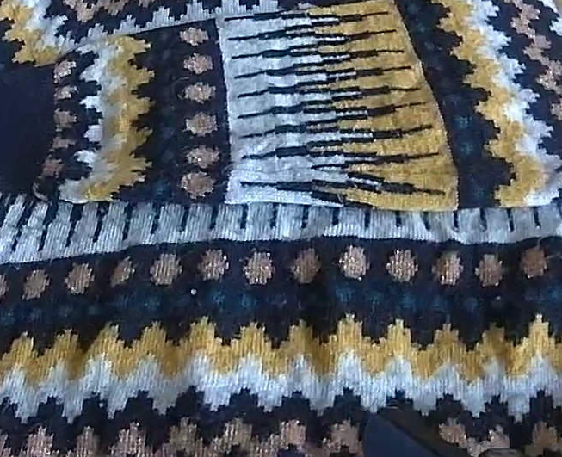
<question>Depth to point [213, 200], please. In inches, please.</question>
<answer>9.4 in.</answer>
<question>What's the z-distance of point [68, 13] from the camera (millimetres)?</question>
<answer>305 mm.</answer>
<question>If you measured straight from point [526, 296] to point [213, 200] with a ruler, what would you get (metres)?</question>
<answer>0.120 m.</answer>
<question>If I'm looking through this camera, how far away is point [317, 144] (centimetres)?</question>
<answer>25.1 cm.</answer>
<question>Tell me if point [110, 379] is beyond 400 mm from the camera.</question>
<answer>No.</answer>
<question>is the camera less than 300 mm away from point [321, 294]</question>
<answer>Yes.</answer>
